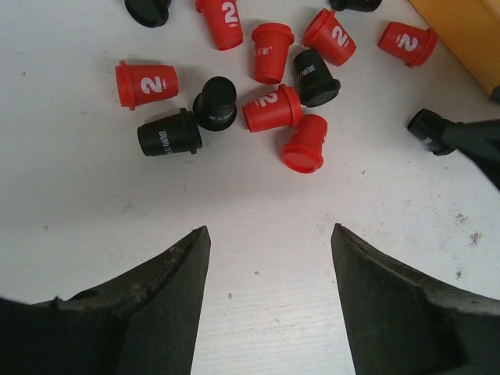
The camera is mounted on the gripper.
> I'm about to grab the red capsule at pixel x=303, y=144. How wide is it?
2.9 centimeters wide.
> What is the depth value of the red capsule at pixel x=303, y=144?
I'd say 24.3 centimeters.
> Before I go further, how long is the red capsule at pixel x=303, y=144?
4.8 centimeters, roughly.
